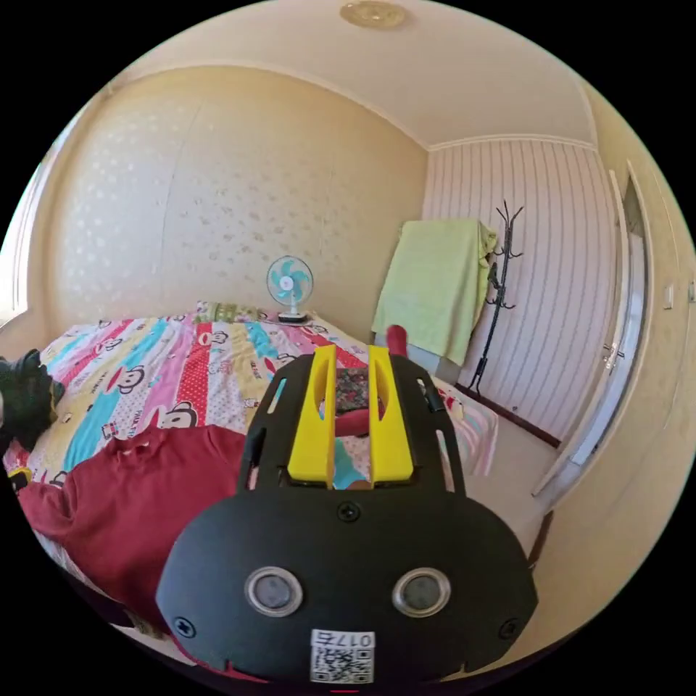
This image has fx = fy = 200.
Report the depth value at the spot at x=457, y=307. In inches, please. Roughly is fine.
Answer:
69 inches
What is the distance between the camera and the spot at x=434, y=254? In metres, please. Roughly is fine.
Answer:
1.88 metres
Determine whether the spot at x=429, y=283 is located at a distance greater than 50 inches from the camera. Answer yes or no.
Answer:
Yes
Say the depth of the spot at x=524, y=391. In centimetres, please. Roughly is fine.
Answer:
170 centimetres
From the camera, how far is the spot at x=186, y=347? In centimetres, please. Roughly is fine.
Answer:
91 centimetres
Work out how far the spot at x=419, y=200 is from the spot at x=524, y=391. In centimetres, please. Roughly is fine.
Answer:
269 centimetres
